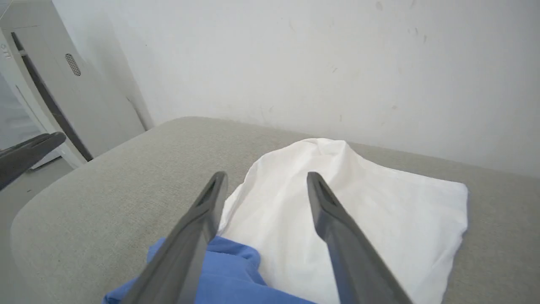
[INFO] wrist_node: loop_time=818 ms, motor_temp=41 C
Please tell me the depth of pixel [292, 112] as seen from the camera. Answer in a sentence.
The camera sees pixel [292, 112] at a depth of 65.8 cm.
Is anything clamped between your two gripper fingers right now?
No, the fingers are open
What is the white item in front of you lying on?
A grey, rounded-edge surface
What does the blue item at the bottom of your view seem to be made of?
Fabric
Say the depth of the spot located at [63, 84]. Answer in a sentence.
The distance between the lens and the spot located at [63, 84] is 93.9 cm.
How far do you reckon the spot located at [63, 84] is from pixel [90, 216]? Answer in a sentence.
The vector from the spot located at [63, 84] to pixel [90, 216] has a length of 98.5 cm.
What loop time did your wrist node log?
The logged loop time was 818 ms.
